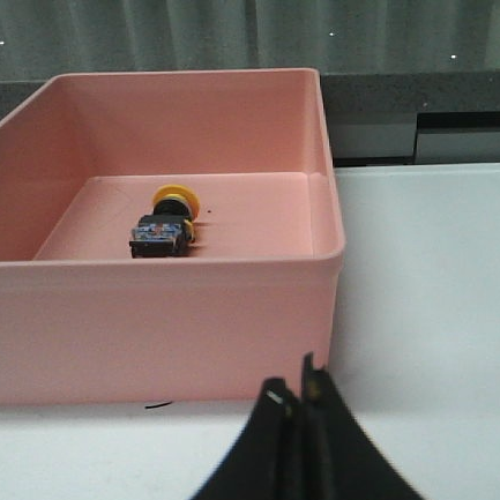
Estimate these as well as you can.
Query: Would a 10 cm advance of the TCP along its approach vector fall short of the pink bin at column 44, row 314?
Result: Yes.
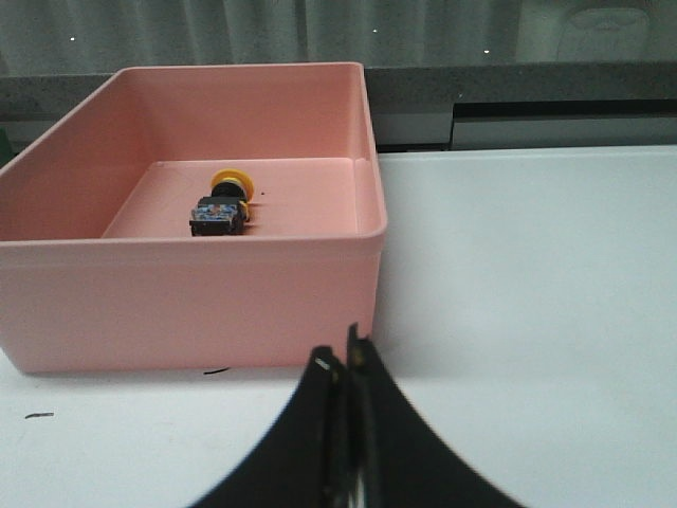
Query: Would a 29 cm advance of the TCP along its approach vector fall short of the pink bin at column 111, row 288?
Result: No.
